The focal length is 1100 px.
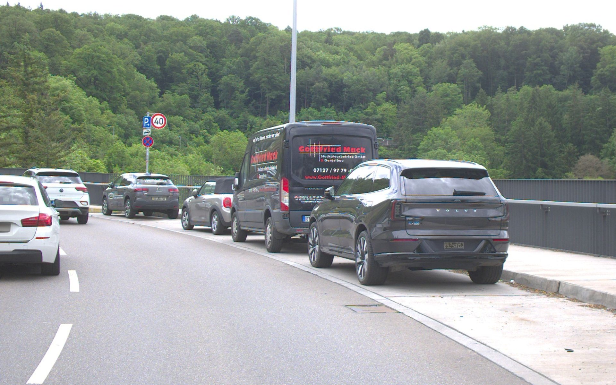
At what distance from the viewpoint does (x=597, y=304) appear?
13.2 metres

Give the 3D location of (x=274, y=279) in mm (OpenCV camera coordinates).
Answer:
(-462, 1314, 16041)

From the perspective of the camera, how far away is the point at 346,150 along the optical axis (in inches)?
815

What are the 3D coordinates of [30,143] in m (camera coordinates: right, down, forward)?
(-15.24, -2.45, 60.81)

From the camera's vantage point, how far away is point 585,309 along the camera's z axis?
1272 centimetres

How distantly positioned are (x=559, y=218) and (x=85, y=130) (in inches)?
2049

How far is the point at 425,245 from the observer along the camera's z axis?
46.5 feet

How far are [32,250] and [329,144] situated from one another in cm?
751

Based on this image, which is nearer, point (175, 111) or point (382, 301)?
point (382, 301)

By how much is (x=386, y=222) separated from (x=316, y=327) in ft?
12.3

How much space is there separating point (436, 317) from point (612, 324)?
1878 mm

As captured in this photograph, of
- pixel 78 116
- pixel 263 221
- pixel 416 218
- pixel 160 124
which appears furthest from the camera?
pixel 78 116

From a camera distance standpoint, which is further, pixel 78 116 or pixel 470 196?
pixel 78 116

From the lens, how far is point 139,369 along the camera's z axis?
8702 mm

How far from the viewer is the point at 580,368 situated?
349 inches

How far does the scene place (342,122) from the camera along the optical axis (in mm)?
20743

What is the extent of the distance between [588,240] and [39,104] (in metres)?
50.6

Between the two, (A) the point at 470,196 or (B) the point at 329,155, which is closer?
(A) the point at 470,196

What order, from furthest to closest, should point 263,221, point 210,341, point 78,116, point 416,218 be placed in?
point 78,116 → point 263,221 → point 416,218 → point 210,341

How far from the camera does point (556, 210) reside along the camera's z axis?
67.6 ft

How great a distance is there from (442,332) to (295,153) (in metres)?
9.98

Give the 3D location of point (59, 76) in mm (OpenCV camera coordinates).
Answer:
(-15434, -6952, 68908)

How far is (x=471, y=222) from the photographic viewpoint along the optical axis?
14.3m
